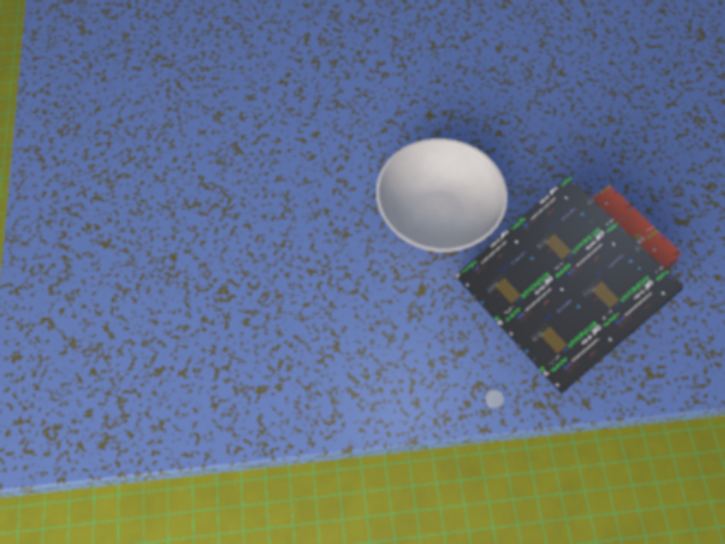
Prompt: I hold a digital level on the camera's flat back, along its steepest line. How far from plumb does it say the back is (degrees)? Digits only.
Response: 64

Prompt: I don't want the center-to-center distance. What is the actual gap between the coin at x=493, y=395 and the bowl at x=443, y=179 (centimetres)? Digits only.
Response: 16.1

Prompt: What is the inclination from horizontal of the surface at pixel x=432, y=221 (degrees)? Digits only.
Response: 0

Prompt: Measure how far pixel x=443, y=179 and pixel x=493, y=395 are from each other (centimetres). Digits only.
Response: 27.9

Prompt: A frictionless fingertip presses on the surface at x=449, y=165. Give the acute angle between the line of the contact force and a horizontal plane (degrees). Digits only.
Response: 39

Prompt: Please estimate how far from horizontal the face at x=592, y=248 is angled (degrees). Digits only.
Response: 21

